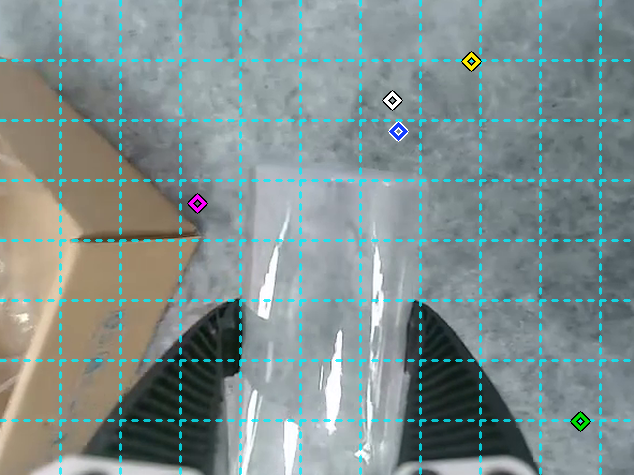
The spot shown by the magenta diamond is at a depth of 19.9cm.
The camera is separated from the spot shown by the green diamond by 13.0cm.
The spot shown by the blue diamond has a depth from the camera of 14.7cm.
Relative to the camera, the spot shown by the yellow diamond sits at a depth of 13.3cm.
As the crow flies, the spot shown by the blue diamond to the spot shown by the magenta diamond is 9.2cm.
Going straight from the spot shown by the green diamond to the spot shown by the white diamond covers 10.4cm.
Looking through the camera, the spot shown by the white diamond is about 14.7cm away.
